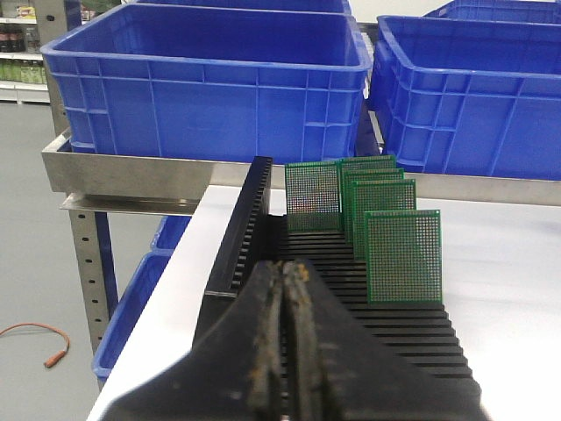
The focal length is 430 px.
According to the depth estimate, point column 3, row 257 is 175 centimeters from the camera.
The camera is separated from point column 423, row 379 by 6 centimeters.
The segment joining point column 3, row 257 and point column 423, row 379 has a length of 205 centimeters.
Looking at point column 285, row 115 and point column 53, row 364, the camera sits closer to point column 285, row 115.
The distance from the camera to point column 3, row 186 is 233 centimeters.
